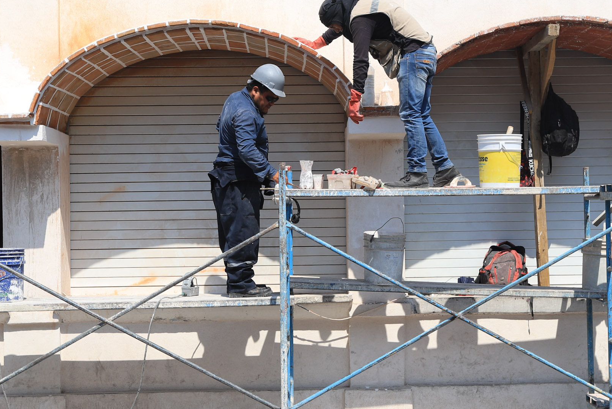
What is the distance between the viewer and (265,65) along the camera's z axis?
6.41 m

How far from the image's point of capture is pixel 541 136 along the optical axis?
25.1 feet

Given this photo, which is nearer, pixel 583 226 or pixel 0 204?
pixel 583 226

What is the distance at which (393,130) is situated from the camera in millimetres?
7071

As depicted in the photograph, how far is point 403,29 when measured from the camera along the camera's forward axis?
6.26m

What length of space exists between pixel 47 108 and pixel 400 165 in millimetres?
3220

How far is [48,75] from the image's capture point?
702cm

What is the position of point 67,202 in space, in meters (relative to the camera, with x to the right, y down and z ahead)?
(-2.29, -0.02, 7.76)

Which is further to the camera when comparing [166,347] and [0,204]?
[0,204]

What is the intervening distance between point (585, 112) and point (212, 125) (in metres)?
3.72

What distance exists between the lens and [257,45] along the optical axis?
734 cm

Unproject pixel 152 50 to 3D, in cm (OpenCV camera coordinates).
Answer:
(-142, -143, 744)

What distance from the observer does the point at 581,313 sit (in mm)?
7165

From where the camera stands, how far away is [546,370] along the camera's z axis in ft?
23.8

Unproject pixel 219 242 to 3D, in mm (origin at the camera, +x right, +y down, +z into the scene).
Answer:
(-844, 368, 7812)

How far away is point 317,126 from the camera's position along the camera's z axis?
25.8 feet

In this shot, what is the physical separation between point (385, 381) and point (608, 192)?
8.58 feet

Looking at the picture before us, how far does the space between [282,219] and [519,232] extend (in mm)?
3136

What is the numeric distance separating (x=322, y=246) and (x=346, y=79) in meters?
1.54

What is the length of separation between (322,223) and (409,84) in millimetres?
1951
